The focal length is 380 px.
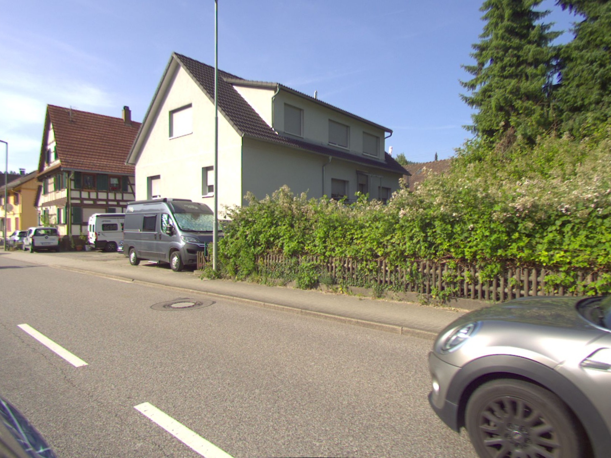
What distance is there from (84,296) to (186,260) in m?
3.55

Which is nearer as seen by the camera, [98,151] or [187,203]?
[187,203]

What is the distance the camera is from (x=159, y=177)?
62.4 feet

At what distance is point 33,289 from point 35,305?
314 cm

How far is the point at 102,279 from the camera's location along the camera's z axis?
1271 cm

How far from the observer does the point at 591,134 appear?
1247 centimetres

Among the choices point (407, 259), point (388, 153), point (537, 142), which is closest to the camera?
point (407, 259)

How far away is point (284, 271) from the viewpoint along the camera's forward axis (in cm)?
933

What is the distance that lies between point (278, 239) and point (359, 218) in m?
2.14

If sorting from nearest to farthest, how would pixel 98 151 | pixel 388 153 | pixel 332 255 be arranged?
pixel 332 255, pixel 388 153, pixel 98 151

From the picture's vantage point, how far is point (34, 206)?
116 feet

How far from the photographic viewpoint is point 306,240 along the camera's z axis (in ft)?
30.0

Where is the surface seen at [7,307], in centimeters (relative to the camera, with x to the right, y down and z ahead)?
(-611, 158, 797)

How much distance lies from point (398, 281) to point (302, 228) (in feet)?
9.36

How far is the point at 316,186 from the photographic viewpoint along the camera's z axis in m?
18.3

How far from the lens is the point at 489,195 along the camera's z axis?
6.54 m

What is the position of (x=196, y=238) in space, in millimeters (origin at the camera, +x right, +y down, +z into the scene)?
(-3616, 309, 12804)

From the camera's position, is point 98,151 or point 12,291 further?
point 98,151

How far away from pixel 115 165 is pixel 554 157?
29.9m

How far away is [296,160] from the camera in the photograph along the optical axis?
17.1 m

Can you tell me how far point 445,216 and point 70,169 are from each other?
94.6ft

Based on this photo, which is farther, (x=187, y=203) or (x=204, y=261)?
(x=187, y=203)

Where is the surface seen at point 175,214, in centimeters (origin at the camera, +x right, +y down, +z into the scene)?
(-454, -50, 1347)
